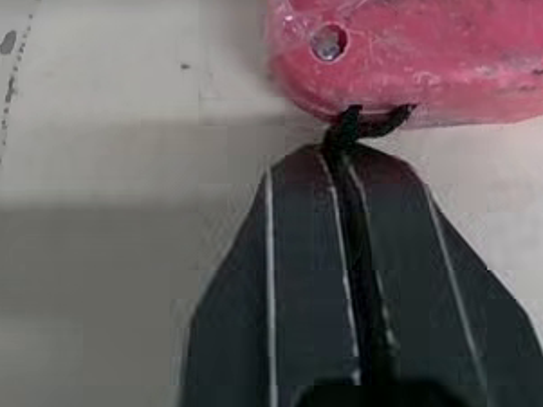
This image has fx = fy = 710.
Q1. What is the distance between the camera and the spot at pixel (112,11)?
A1. 0.11 m

Q2. Determine whether the spot at pixel (444,15) is positioned at a distance of less than 0.2 m from the camera.
A2. yes

Q3. How much distance lies between the spot at pixel (80,317) and the spot at pixel (430,161), point to point?
A3. 0.05 m

Q4. How far is the spot at pixel (80,317) from me, looking through this camera?
A4. 0.10 m

Q5. Kindly provide the distance between the spot at pixel (444,15) and the spot at pixel (112,11).
A5. 0.05 m

Q6. I'd like the distance from the camera to the spot at pixel (430,161).
A6. 0.10 m

Q7. Which sits closer to the camera, the spot at pixel (18,193) or the spot at pixel (365,310), in this frame?
A7. the spot at pixel (365,310)

Q8. How far is the spot at pixel (110,162) from where the picture was taken?
A8. 0.10 m

